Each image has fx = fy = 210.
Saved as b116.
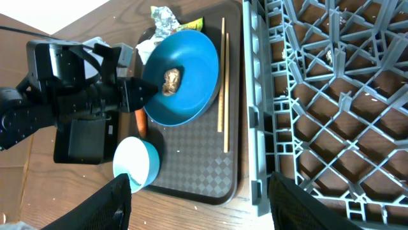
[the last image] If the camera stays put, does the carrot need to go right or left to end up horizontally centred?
Right.

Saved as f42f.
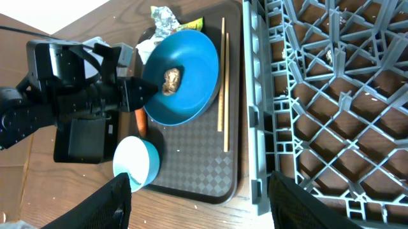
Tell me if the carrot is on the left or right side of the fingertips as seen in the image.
Left.

